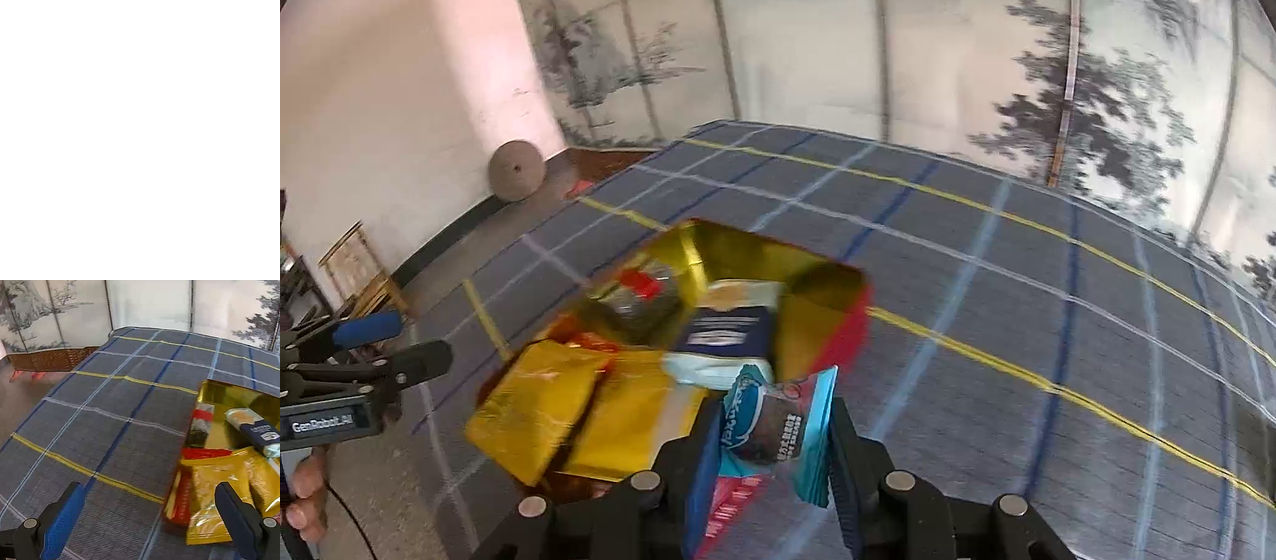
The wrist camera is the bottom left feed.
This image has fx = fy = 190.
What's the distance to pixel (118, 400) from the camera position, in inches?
13.8 in
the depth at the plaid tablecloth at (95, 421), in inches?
12.5 in
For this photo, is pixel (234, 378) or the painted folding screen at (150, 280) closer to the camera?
Pixel (234, 378)
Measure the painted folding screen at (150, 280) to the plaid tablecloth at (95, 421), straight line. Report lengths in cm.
95.1 cm
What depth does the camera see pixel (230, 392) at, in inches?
11.4 in
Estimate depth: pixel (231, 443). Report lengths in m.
0.260 m
